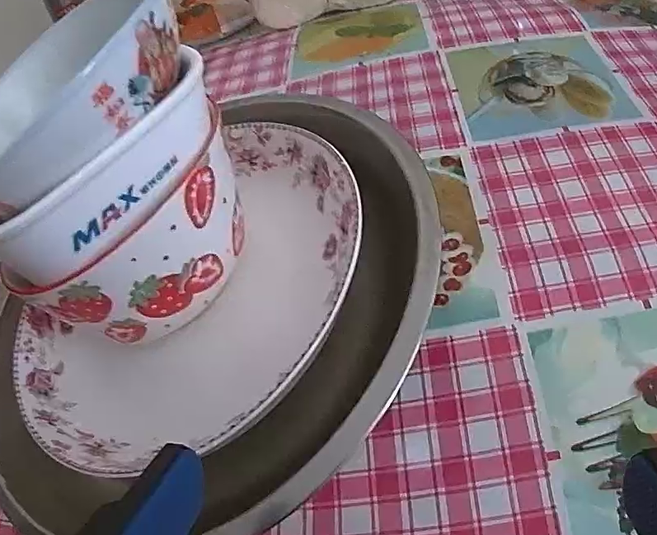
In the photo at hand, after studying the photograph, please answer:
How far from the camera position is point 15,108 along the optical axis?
18.9 centimetres

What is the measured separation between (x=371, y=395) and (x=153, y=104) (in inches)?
4.44

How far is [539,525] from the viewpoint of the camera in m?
0.152

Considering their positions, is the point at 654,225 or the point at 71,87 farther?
the point at 654,225

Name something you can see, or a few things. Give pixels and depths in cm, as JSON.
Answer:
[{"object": "round table", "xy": [648, 214], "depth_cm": 22.1}]

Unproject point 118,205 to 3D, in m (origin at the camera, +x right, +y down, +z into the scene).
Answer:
(-0.068, -0.020, 0.152)

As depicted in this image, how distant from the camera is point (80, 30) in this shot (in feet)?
0.617

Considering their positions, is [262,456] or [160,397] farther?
[160,397]

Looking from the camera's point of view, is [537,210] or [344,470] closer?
[344,470]

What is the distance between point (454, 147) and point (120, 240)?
204 millimetres

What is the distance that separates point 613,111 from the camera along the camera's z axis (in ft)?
0.900

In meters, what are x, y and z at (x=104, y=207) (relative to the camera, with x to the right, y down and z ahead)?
(-0.071, -0.019, 0.149)

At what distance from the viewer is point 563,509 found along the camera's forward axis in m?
0.152

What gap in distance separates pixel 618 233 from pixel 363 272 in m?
0.139

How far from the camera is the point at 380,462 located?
0.614ft

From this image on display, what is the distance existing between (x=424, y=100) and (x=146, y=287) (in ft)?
0.767

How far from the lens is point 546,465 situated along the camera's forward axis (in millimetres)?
165

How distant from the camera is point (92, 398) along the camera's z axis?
0.678 ft
